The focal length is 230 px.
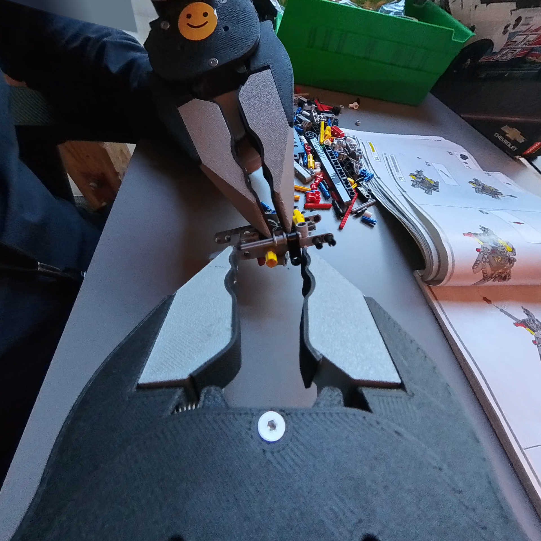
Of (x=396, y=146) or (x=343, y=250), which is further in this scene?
(x=396, y=146)

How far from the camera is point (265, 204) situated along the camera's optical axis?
236 millimetres

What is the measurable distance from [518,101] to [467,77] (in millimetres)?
109

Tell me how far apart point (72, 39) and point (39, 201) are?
16.5 cm

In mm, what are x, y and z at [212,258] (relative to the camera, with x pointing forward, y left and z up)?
(167, 43, 9)

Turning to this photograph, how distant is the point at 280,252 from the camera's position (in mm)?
151

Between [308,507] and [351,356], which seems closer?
[308,507]

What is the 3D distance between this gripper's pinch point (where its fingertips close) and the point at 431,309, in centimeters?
16.1

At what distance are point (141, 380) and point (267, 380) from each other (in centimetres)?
10.8

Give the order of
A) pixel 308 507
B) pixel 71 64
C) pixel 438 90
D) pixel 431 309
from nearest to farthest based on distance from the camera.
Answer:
pixel 308 507 → pixel 431 309 → pixel 71 64 → pixel 438 90

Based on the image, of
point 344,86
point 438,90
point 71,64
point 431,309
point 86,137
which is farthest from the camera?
point 438,90

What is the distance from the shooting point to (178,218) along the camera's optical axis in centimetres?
21.6

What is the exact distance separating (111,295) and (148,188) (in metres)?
0.118

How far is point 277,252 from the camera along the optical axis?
151mm

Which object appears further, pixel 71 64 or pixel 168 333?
pixel 71 64

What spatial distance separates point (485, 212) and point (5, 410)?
1.444ft

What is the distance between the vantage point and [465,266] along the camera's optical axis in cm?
18.9

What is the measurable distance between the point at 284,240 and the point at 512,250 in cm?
20.4

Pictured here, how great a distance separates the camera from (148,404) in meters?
0.057

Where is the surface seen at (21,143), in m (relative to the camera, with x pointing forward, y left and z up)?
(0.301, 0.330, 0.168)

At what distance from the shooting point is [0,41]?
21.7 cm

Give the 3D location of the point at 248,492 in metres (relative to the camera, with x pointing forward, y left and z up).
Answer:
(0.041, 0.004, -0.040)

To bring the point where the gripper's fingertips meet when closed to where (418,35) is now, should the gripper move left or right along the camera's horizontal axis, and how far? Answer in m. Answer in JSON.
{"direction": "right", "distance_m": 0.220}

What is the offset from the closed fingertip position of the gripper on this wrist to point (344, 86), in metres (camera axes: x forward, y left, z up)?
(0.252, -0.132, 0.313)

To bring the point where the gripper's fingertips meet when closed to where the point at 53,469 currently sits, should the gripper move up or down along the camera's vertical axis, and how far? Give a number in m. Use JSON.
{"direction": "down", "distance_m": 0.055}

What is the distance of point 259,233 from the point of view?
152mm

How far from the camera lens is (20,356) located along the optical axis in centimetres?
16.1
